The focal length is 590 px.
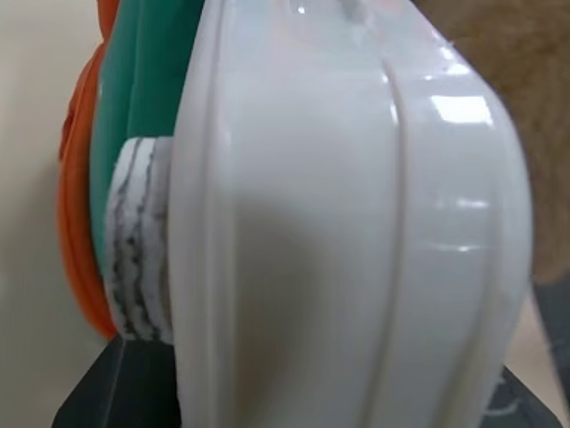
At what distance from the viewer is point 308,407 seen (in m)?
0.05

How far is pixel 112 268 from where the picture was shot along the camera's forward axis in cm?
6.0

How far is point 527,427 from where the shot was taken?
0.216ft

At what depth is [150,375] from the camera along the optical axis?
6.8cm

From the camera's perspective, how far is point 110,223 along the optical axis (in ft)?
0.20
